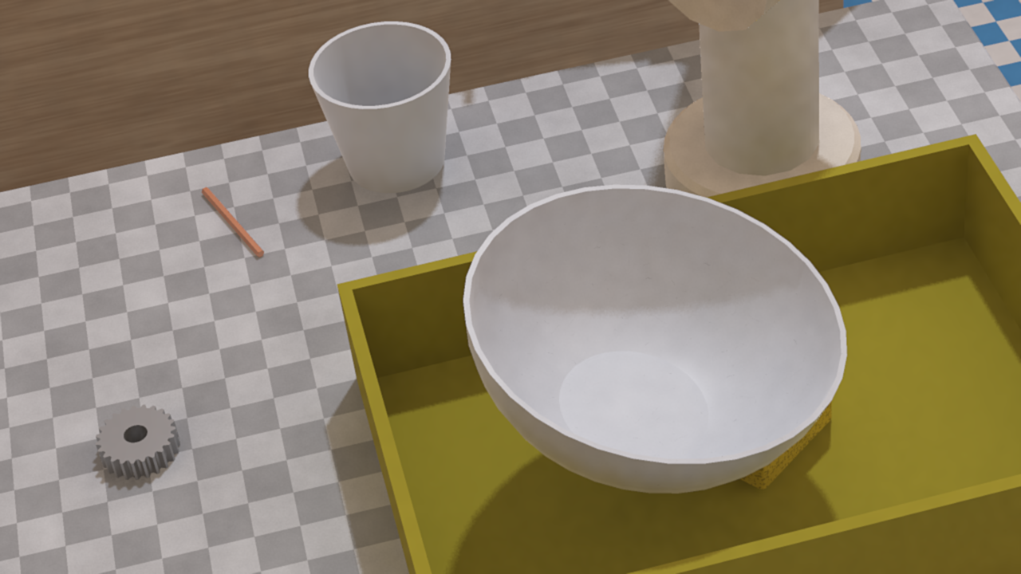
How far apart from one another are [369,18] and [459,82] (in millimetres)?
101

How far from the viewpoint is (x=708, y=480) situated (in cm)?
107.7

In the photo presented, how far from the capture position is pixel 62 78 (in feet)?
5.538

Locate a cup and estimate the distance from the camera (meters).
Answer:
[382,76], 1.429 meters

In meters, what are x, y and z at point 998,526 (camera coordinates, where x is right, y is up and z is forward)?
(0.243, -0.119, 1.097)

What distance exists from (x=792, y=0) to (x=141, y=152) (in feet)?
2.220

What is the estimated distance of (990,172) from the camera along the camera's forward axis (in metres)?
1.253

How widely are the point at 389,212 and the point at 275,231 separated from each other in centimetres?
7.3

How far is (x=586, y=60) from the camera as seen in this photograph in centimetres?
178.9

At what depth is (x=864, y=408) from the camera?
1.227 metres

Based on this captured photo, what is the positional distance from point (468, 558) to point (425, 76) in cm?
37.2

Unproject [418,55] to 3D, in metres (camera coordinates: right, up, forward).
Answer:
(-0.059, 0.149, 1.413)

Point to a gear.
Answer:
(138, 442)

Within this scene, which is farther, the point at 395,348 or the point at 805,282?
the point at 395,348

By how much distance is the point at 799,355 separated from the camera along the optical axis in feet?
3.823

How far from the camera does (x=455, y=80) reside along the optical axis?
1.773 m

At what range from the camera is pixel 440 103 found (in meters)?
1.374

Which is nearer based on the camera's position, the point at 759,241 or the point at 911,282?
the point at 759,241

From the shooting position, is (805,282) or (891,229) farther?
(891,229)
